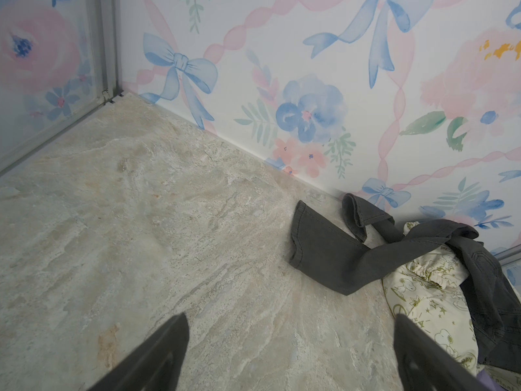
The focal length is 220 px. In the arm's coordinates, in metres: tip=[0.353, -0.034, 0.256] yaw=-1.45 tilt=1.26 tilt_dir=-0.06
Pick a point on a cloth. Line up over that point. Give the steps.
Cloth: at (331, 257)
Spot straight below the gripper: (187, 385)
Gap right in the picture ≈ 0.231 m
Gap up in the picture ≈ 0.204 m
Picture right, in the arm's axes = (cos(yaw), sin(yaw)) = (cos(-1.45), sin(-1.45)) = (0.121, -0.993)
Picture up, in the arm's axes = (-sin(yaw), cos(yaw)) = (0.993, 0.121)
Move = gap right * picture right + gap up * picture up = 0.231 * (0.121, -0.993) + 0.204 * (0.993, 0.121) = (0.231, -0.205) m
Target = tip + move = (0.353, -0.034) + (0.231, -0.205) = (0.584, -0.239) m
Length of the move = sqrt(0.231^2 + (-0.205)^2) = 0.309 m
Lined up before the move (within 0.02 m)? 0.309 >= 0.02, so no
